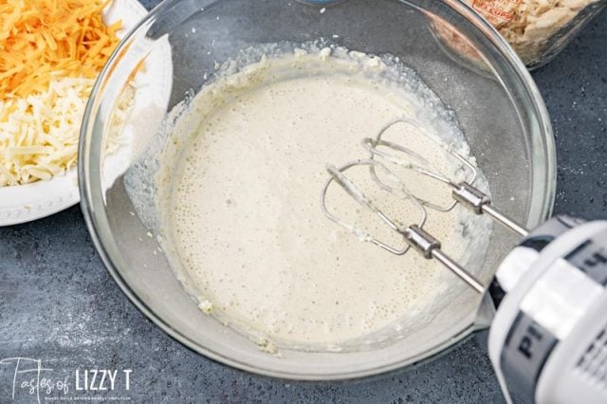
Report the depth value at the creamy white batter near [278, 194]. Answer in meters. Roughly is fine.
~0.70 m

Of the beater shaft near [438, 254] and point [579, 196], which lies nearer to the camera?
the beater shaft near [438, 254]

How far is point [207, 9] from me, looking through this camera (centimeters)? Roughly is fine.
~70 cm

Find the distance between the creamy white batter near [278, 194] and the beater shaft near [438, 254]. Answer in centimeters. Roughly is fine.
~16 cm

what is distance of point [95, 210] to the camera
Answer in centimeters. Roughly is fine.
~64 cm

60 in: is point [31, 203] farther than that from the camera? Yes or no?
no

